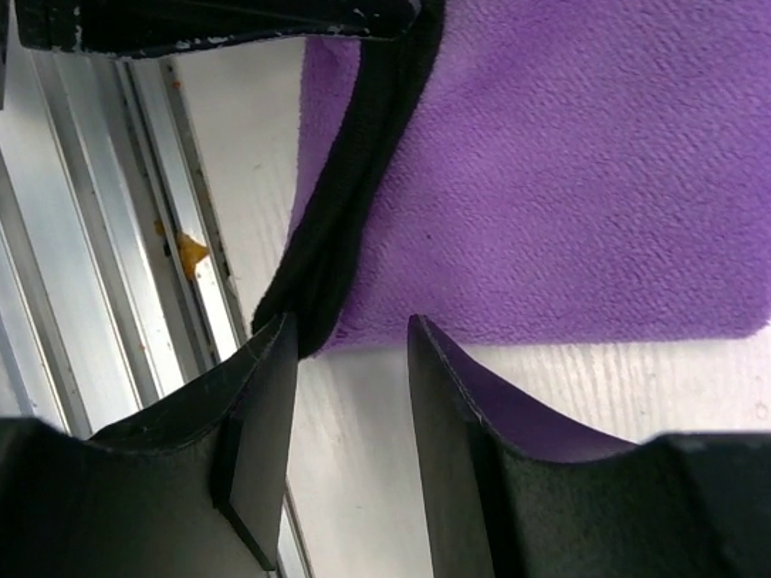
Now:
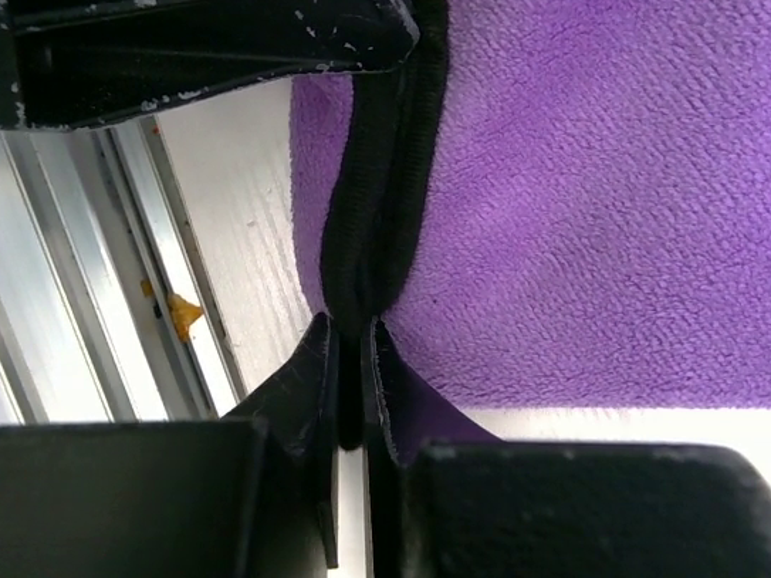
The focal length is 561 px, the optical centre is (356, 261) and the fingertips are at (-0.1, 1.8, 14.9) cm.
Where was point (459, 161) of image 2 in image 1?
[449, 113]
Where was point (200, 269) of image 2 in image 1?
[209, 213]
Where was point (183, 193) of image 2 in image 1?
[198, 144]
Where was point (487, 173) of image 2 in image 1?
[474, 125]
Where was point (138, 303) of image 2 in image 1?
[150, 240]
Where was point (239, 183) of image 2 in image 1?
[248, 132]
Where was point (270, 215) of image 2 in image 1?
[275, 159]
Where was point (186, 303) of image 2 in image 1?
[194, 242]
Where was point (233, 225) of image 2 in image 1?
[241, 167]
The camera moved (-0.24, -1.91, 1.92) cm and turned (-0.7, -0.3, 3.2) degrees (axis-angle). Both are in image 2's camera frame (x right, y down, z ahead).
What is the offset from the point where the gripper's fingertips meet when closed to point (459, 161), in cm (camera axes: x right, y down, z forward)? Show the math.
In image 1: (449, 113)
Lens distortion: small
Corrected for the turn = (449, 113) rotated by (0.7, 0.3, -3.2) degrees = (444, 100)
Parallax in y = 100 - 161 = -61 px
Pixels from centre = 100 - 261 = -161 px
Depth = (focal length * move down - pixels from centre * move ahead) / parallax = (561 * (-1.91) - (-161) * 1.92) / (-61) = (-1071.51 - (-309.12)) / (-61) = -762.39 / (-61) = 12.5 cm
Right of the camera = (x - centre x) * depth / focal length = (459 - 356) * 12.5 / 561 = 2.3 cm
Down from the camera = (y - centre y) * depth / focal length = (161 - 261) * 12.5 / 561 = -2.2 cm
From the fingertips = (right, down, depth) - fingertips = (2.3, -2.2, 12.5) - (-0.1, 1.8, 14.9) = (2.4, -4.0, -2.4) cm
If I closed now, would that point be between the fingertips? no
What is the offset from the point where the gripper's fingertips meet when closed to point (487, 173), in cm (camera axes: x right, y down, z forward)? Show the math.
In image 1: (474, 125)
Lens distortion: small
Corrected for the turn = (474, 125) rotated by (0.7, 0.3, -3.2) degrees = (469, 111)
Parallax in y = 111 - 173 = -62 px
Pixels from centre = 111 - 261 = -150 px
Depth = (focal length * move down - pixels from centre * move ahead) / parallax = (561 * (-1.91) - (-150) * 1.92) / (-62) = (-1071.51 - (-288)) / (-62) = -783.51 / (-62) = 12.6 cm
Right of the camera = (x - centre x) * depth / focal length = (487 - 356) * 12.6 / 561 = 2.9 cm
Down from the camera = (y - centre y) * depth / focal length = (173 - 261) * 12.6 / 561 = -2.0 cm
From the fingertips = (right, down, depth) - fingertips = (2.9, -2.0, 12.6) - (-0.1, 1.8, 14.9) = (3.0, -3.8, -2.3) cm
If I closed now, would that point be between the fingertips? no
